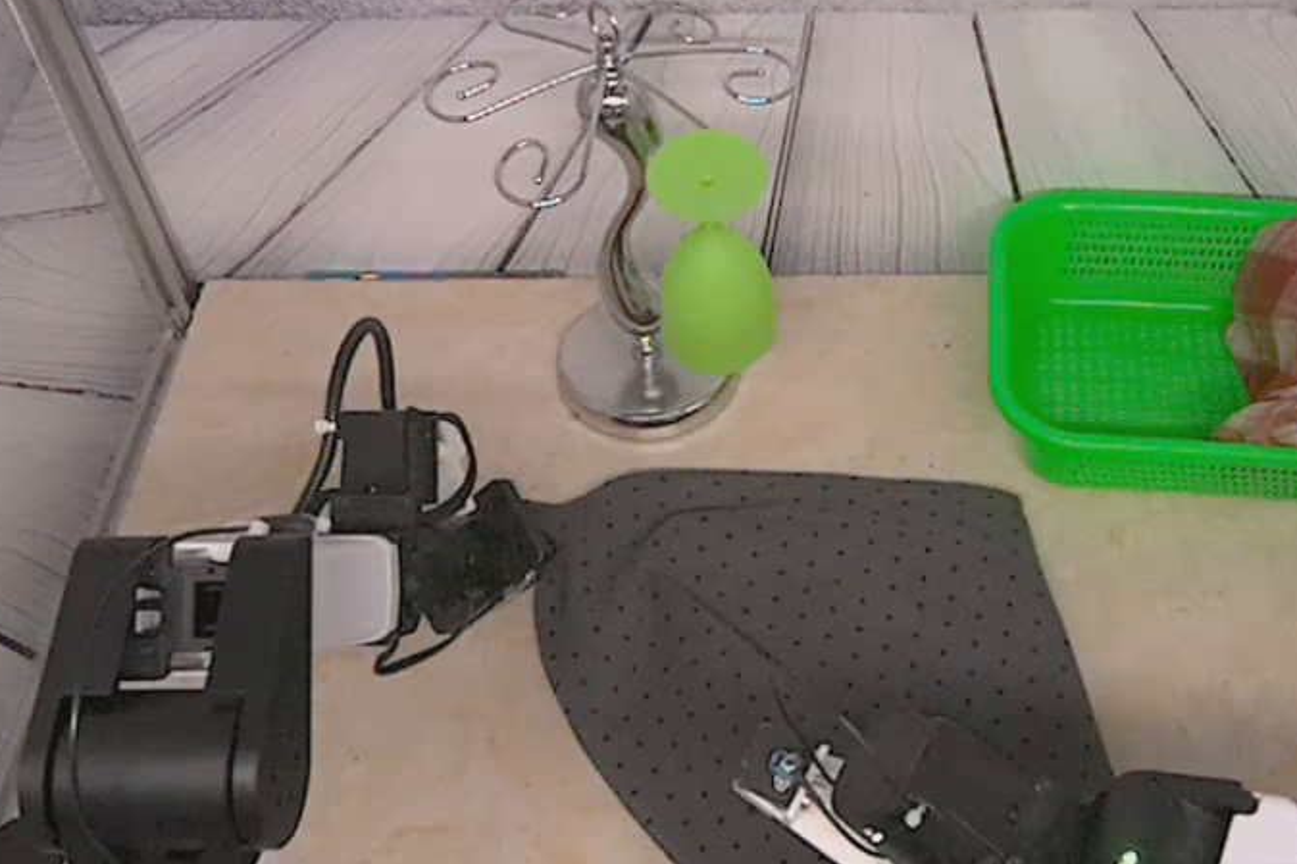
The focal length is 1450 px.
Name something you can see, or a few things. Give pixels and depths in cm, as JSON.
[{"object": "green plastic basket", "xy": [1113, 364], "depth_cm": 117.9}, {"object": "green plastic wine glass", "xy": [714, 310], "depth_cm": 99.1}, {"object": "silver wire glass rack", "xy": [618, 380], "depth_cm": 116.7}]
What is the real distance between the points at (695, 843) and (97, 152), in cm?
70.8
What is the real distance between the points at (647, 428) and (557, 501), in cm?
10.0
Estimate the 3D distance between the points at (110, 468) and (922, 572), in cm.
66.3
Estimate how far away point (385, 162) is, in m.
1.178
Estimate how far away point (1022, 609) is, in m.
0.999
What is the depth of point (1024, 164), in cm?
119.0
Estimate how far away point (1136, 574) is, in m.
1.052
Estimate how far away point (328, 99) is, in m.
1.136
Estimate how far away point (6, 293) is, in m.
1.027
